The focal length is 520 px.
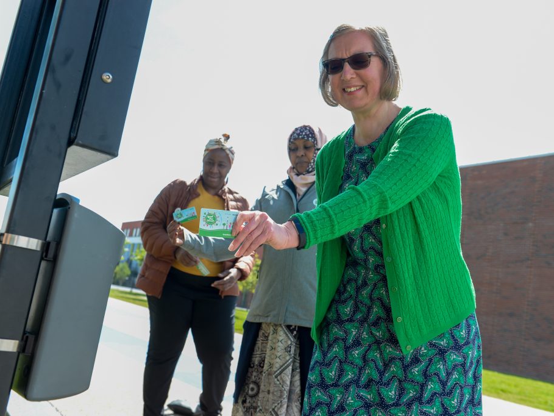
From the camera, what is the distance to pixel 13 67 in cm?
174

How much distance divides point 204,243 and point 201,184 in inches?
35.8

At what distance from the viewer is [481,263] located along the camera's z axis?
31.2 metres

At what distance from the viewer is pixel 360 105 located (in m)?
1.92

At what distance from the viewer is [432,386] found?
1607 mm

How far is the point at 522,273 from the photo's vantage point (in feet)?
96.2

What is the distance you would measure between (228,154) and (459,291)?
9.29ft

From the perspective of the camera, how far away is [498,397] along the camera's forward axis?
31.8ft

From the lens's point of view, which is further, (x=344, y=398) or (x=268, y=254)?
(x=268, y=254)

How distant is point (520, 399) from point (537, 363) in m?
20.5

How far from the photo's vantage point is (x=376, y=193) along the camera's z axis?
1.45 meters

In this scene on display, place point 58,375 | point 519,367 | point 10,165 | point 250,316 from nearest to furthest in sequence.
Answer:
point 58,375 → point 10,165 → point 250,316 → point 519,367

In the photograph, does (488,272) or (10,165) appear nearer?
(10,165)

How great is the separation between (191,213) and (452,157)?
2083 millimetres

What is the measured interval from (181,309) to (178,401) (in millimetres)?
1049

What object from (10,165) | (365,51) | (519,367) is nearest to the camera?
(10,165)

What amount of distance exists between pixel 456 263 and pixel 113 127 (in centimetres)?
117

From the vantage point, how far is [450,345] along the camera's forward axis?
5.40 feet

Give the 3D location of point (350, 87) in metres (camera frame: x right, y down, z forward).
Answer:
(0.27, -0.45, 1.92)

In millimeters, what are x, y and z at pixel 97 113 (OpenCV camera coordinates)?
(-420, -222, 1205)

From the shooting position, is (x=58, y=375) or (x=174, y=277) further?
(x=174, y=277)

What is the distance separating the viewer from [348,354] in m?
1.78

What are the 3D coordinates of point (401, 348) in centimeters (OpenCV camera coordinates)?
(39, 44, 162)
